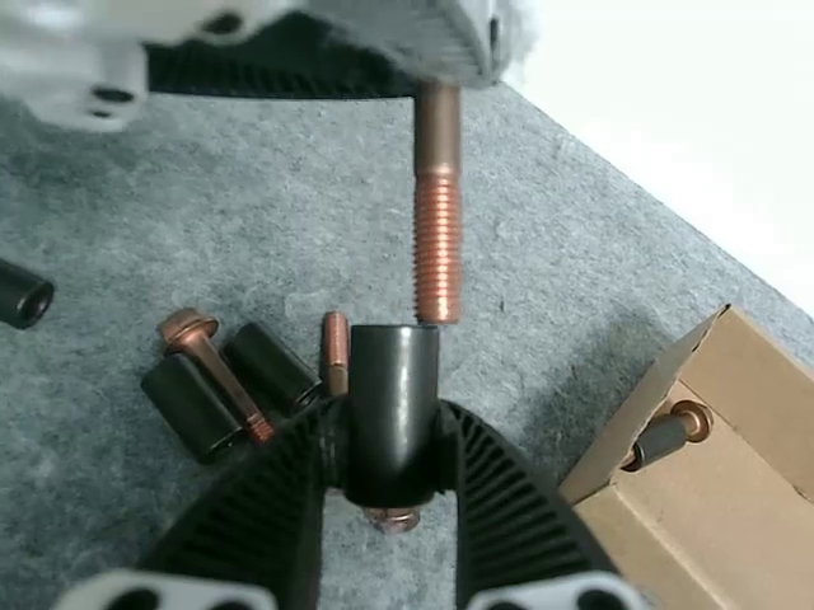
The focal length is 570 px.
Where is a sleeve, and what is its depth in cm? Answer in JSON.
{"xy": [393, 406], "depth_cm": 11.5}
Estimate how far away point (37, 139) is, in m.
0.23
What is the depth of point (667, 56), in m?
0.38
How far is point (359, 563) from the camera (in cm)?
18.0
